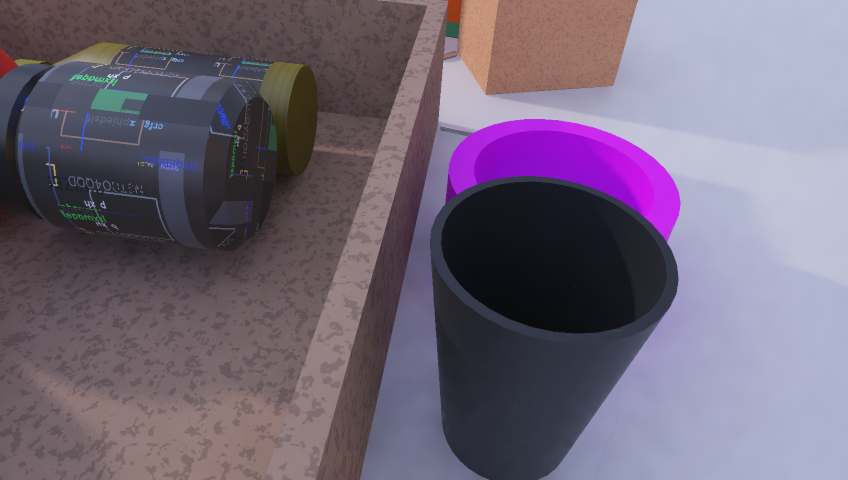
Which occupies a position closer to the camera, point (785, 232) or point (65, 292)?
point (65, 292)

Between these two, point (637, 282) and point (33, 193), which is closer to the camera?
point (637, 282)

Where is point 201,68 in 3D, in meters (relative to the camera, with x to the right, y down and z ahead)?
(-0.107, -0.083, 0.291)

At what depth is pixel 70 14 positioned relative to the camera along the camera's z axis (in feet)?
1.163

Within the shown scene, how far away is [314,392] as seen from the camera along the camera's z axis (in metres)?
0.139

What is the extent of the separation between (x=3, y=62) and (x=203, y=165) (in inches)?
4.88

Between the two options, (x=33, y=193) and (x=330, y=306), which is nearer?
(x=330, y=306)

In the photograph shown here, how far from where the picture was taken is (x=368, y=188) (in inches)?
7.81

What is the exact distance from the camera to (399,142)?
22.0cm

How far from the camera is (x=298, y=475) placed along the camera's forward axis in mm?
123

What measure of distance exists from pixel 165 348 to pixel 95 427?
0.121ft

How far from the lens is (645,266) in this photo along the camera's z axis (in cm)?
17.3

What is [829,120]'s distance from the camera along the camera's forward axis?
41.2cm

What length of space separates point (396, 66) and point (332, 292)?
0.220 meters

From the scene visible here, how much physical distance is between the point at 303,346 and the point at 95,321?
3.32 inches

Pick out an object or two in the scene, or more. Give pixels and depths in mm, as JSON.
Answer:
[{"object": "jar", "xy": [137, 153], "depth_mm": 222}]

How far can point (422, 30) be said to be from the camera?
0.980 ft

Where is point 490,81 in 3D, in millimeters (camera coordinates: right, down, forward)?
(44, -106, 404)
